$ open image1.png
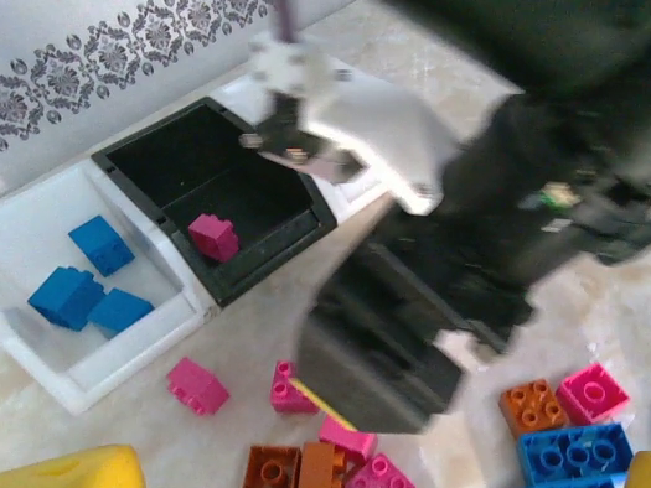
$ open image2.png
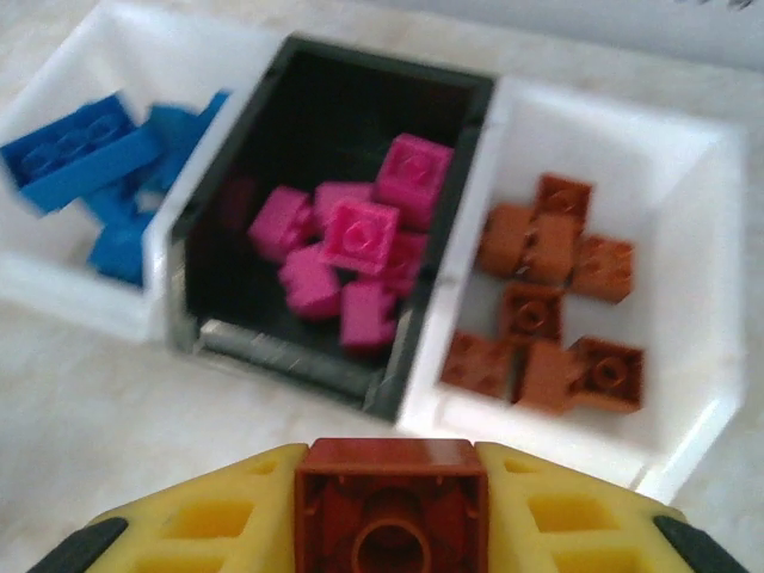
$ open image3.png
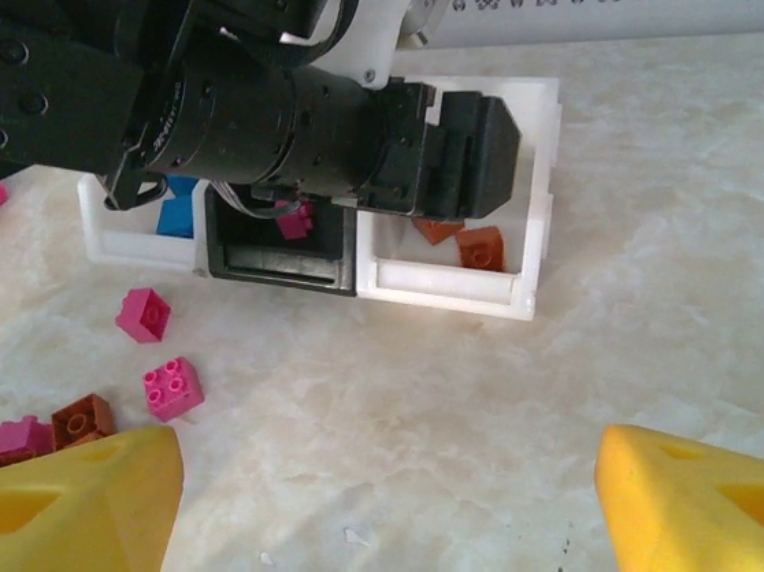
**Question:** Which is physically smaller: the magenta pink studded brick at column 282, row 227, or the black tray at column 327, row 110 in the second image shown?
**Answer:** The magenta pink studded brick.

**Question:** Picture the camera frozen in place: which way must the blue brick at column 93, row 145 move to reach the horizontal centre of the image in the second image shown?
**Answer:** Right.

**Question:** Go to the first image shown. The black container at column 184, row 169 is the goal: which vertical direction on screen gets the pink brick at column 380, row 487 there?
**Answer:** Up.

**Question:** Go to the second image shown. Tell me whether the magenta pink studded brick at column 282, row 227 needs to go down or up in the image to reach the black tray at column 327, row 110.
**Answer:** Up.

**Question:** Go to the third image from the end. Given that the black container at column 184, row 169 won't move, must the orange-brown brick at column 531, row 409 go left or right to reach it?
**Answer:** Left.

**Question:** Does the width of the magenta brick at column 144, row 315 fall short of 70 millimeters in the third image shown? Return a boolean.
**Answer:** True

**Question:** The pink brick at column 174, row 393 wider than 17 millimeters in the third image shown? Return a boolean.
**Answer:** True

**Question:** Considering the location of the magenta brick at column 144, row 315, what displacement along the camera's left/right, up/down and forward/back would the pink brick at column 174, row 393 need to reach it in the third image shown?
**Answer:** 39 millimeters to the left, 48 millimeters up, 42 millimeters forward.

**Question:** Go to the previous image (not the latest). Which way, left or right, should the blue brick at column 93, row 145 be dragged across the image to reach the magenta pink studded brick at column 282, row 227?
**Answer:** Right.

